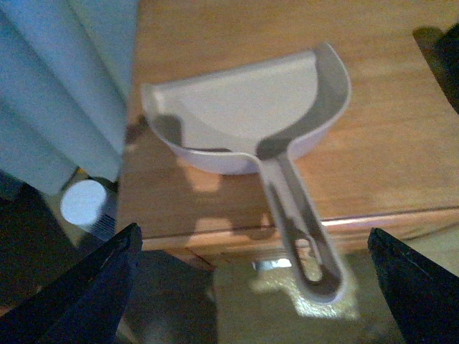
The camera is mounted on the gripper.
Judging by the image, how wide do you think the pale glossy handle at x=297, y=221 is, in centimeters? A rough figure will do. approximately 3cm
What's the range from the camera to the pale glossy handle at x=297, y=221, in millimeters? approximately 247mm
